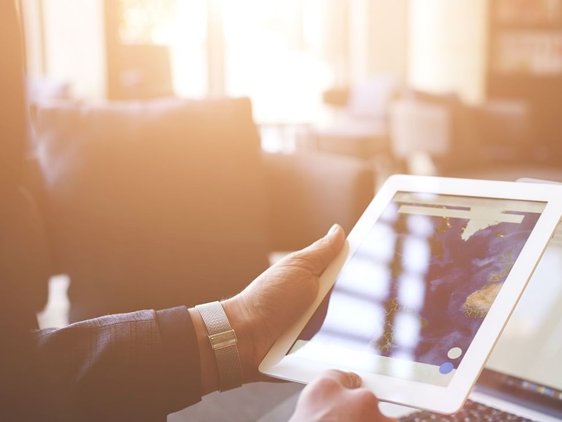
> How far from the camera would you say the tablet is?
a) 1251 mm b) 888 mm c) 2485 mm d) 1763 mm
b) 888 mm
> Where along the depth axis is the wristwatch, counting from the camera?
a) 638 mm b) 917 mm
b) 917 mm
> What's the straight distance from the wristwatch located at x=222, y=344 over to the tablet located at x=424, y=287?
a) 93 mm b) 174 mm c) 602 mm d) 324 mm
b) 174 mm
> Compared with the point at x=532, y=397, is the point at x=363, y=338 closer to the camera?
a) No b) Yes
b) Yes
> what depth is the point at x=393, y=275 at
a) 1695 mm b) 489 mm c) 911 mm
c) 911 mm
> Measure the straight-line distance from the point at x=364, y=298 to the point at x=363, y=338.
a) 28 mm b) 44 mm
b) 44 mm
